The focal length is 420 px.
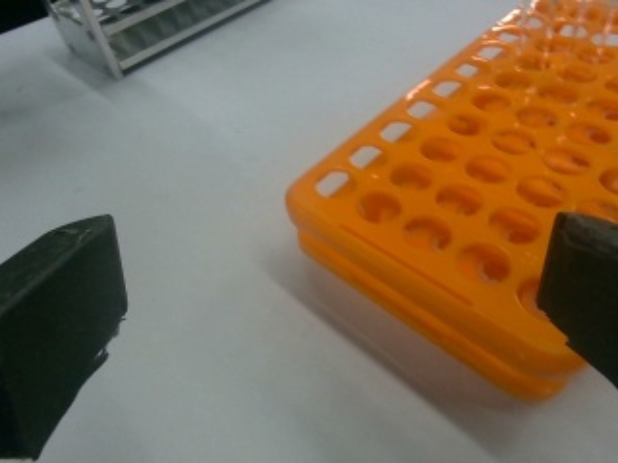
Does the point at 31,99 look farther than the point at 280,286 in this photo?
Yes

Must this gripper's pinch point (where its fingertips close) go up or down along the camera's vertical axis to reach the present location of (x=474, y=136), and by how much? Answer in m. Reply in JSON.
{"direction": "up", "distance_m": 0.051}

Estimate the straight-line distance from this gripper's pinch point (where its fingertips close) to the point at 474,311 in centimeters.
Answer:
5.5

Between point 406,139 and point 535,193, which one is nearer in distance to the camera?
point 535,193

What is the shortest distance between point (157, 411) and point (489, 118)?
19.7 cm

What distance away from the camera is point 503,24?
26.0 cm

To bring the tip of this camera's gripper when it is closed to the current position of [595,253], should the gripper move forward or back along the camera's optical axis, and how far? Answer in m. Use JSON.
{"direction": "back", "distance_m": 0.040}

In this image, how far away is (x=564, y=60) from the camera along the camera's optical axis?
0.730 feet

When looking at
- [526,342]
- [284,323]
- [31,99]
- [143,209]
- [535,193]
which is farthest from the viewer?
[31,99]

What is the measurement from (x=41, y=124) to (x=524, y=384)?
1.214 feet

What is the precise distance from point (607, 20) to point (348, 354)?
247 mm

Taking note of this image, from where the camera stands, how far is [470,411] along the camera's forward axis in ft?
0.529

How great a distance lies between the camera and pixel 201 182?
0.265 m

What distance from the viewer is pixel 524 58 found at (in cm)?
23.0

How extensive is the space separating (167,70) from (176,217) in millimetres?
185

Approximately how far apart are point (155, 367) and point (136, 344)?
0.017 meters

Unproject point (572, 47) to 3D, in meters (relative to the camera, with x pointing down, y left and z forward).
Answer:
(-0.101, -0.144, 0.231)

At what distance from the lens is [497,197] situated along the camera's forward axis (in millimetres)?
165

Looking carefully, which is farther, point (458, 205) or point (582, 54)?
point (582, 54)

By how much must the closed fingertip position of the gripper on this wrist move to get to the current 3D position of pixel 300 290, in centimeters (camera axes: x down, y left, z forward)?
(2.2, 1.1, 9.2)

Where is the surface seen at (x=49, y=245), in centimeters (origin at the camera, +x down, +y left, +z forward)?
(0.3, 4.5, 7.1)

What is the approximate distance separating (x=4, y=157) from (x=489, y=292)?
33.9cm

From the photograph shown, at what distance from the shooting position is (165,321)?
0.658 feet

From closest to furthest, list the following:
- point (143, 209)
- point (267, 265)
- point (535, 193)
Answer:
point (535, 193) → point (267, 265) → point (143, 209)

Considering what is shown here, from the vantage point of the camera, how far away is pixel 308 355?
0.597 ft

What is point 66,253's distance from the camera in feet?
0.226

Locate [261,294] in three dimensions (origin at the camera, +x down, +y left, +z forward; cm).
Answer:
(3.1, 2.3, 20.6)
